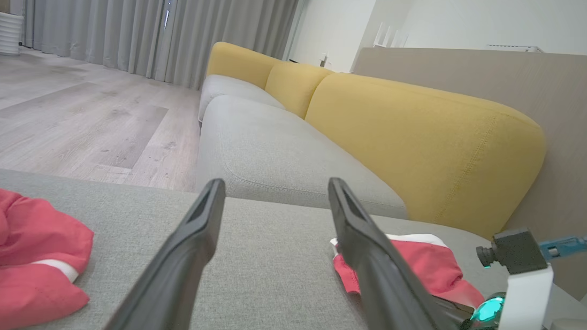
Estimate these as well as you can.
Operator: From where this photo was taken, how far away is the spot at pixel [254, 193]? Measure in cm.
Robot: The spot at pixel [254, 193] sits about 57.9 cm away.
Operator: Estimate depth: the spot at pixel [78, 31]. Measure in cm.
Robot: The depth is 269.2 cm.
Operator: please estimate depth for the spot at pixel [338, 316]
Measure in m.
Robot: Approximately 0.240 m.
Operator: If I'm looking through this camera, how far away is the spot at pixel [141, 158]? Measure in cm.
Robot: It's roughly 118.5 cm from the lens.
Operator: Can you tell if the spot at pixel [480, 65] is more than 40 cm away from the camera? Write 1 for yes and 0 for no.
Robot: 1
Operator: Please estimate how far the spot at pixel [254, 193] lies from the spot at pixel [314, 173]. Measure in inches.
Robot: roughly 7.2 in
